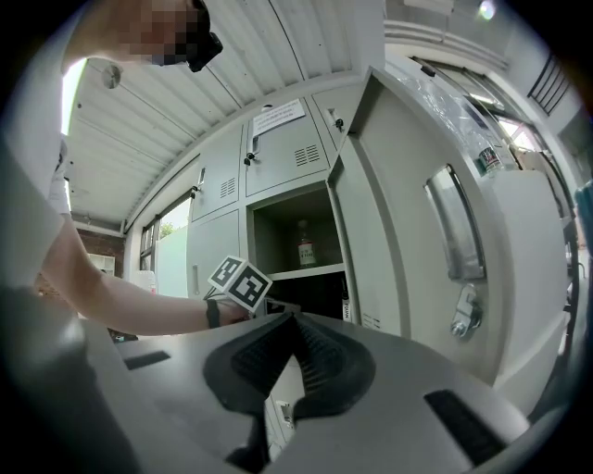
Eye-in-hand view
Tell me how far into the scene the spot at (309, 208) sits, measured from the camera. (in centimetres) I'd say 47.5 cm.
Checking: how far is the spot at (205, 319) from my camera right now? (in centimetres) Around 18.9 cm.
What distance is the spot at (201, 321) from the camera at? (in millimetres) Depth: 185 mm.
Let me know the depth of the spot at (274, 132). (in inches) The spot at (274, 132) sits about 16.7 in away.
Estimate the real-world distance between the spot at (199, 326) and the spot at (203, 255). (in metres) Roughly 0.307 m.
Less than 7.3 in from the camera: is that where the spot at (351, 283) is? no
